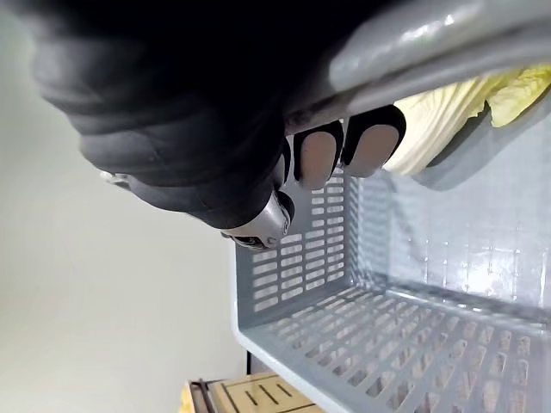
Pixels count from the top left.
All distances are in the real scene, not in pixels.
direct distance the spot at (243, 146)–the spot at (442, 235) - 279 mm.
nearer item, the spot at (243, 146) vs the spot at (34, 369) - The spot at (243, 146).
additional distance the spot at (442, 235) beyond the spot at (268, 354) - 42 mm.
